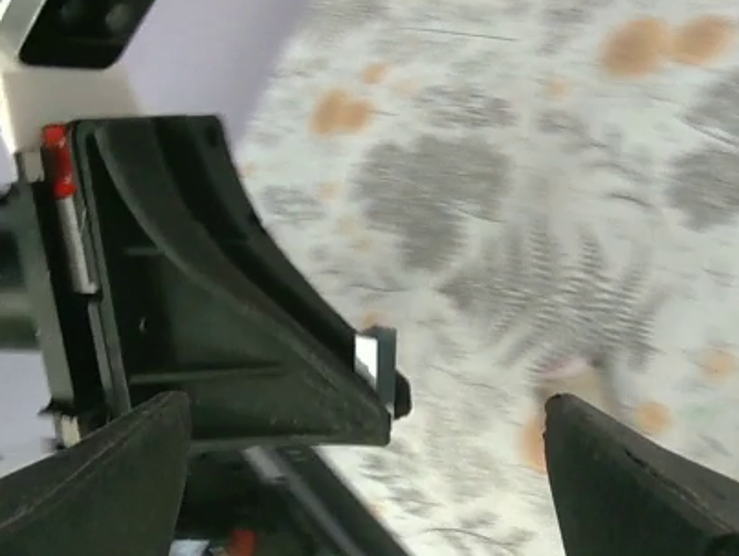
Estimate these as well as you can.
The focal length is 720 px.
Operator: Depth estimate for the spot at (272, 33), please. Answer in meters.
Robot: 0.757m
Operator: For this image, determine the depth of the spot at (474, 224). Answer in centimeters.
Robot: 48.6cm
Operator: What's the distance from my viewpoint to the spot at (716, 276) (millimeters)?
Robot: 363mm
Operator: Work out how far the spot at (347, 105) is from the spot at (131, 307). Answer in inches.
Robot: 17.4in
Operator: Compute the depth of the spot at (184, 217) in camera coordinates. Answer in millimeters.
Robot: 215mm
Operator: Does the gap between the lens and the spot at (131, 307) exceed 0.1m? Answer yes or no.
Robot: yes
